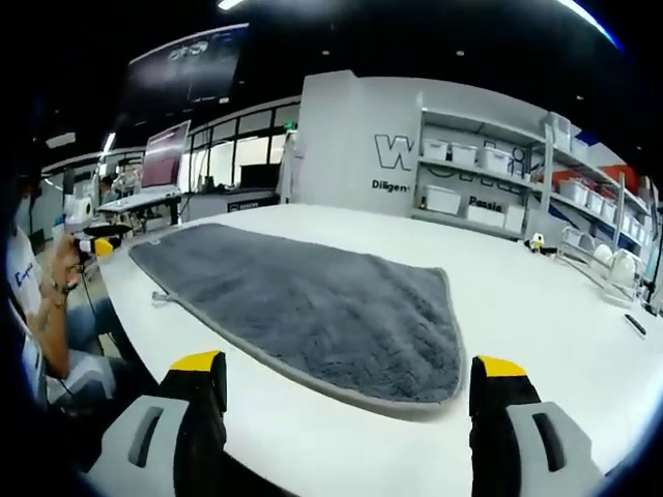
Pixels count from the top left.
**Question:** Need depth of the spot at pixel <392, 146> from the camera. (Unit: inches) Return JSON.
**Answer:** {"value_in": 100.0}

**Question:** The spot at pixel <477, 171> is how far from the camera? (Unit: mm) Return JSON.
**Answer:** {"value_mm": 1785}

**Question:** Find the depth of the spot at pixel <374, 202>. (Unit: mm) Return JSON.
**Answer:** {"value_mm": 2846}

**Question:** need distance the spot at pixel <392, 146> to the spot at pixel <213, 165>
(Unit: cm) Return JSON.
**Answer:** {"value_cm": 411.7}

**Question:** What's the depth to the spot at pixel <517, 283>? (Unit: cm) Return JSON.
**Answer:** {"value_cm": 39.6}

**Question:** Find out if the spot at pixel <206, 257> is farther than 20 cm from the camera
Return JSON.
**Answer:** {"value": true}

